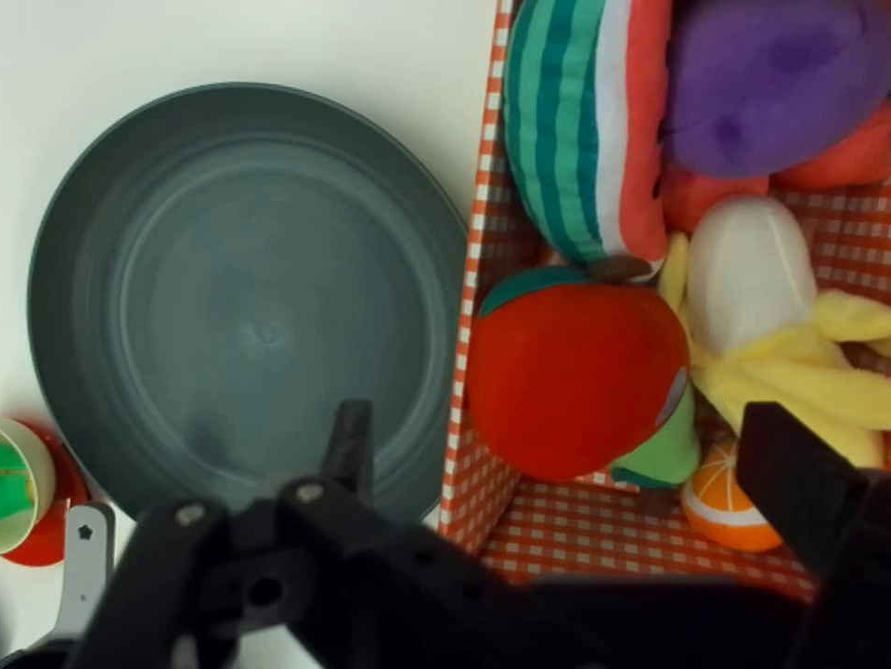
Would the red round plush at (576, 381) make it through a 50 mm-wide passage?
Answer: no
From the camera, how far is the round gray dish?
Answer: around 371 mm
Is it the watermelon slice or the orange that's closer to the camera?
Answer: the watermelon slice
